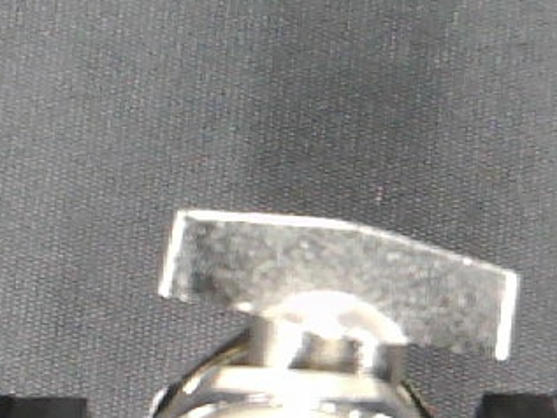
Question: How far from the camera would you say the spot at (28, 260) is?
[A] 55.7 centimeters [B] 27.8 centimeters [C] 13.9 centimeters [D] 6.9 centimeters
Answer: [B] 27.8 centimeters

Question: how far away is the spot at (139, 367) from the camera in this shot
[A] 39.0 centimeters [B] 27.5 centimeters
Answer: [B] 27.5 centimeters

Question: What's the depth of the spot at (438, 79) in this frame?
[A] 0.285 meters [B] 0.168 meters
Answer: [A] 0.285 meters

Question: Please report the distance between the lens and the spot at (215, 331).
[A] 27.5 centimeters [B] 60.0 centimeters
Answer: [A] 27.5 centimeters

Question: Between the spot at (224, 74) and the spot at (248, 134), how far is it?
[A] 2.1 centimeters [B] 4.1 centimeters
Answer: [A] 2.1 centimeters

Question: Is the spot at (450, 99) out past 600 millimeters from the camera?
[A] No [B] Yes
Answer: [A] No

